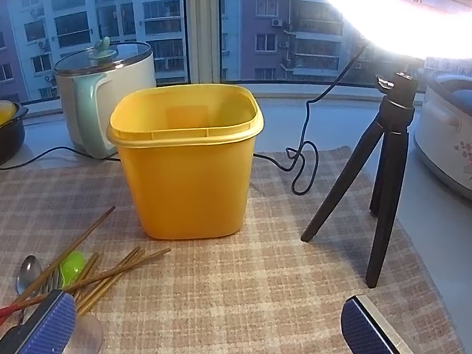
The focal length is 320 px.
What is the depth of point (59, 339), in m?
0.091
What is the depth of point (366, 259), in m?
0.324
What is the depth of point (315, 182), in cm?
43.5
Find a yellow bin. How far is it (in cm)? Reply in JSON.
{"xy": [184, 160], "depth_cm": 27.9}
